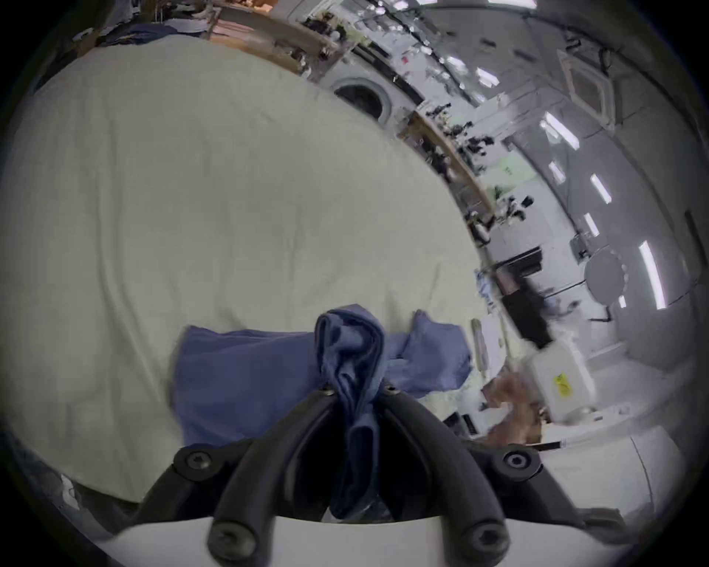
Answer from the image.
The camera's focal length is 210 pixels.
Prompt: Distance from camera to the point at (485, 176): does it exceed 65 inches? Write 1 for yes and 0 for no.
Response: 1

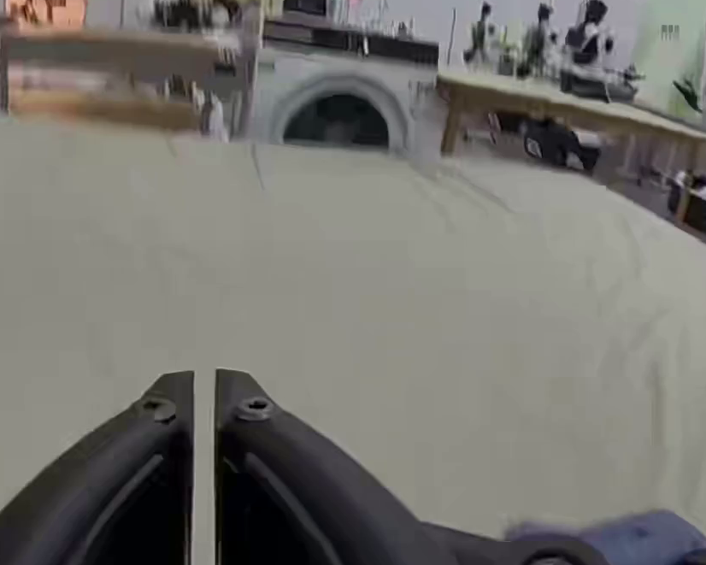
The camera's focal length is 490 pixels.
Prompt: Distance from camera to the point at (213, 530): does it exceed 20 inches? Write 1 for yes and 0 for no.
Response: 0

